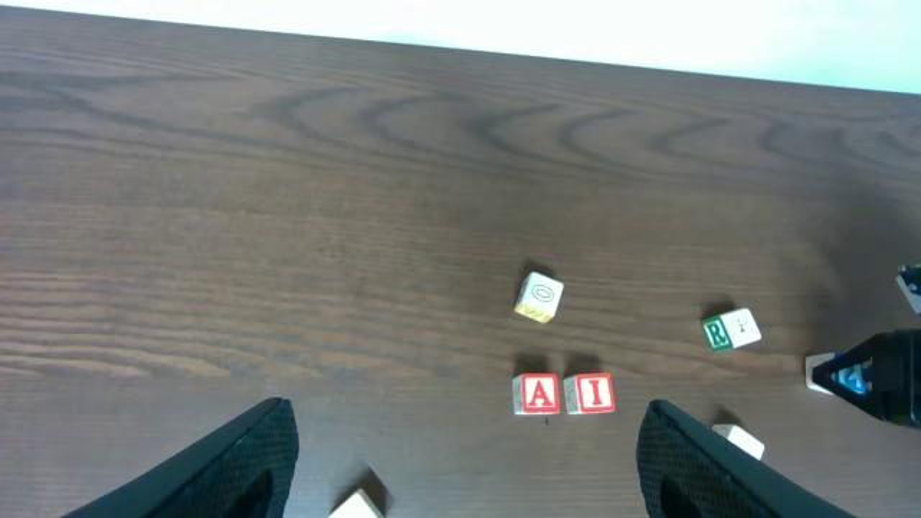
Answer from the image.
- L/R offset to the red-lettered block at pixel (536,387) from the tips?
- 2.2 in to the right
- How far must you still advance to be level with the red-lettered block at pixel (536,387)?
- ~8.4 in
